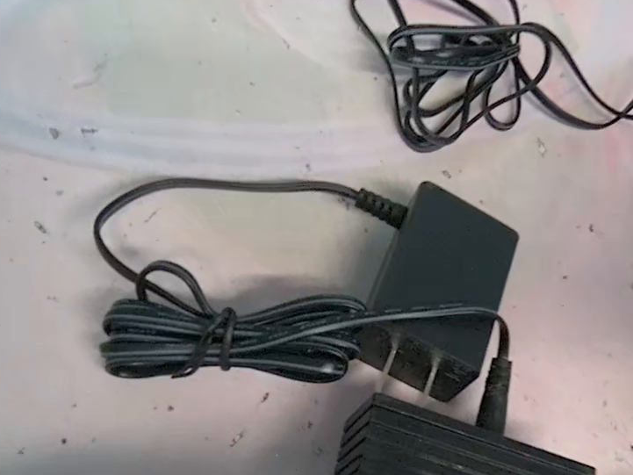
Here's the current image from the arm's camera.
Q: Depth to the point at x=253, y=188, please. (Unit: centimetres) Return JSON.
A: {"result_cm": 19.8}
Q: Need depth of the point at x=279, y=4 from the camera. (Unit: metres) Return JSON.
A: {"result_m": 0.242}
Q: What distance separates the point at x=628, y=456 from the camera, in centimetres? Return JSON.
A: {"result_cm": 17.8}
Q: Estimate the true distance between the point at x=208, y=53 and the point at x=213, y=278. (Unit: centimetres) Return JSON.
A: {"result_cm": 7.9}
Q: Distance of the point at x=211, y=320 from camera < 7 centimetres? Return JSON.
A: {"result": false}
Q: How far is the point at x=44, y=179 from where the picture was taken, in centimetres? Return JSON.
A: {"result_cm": 18.6}
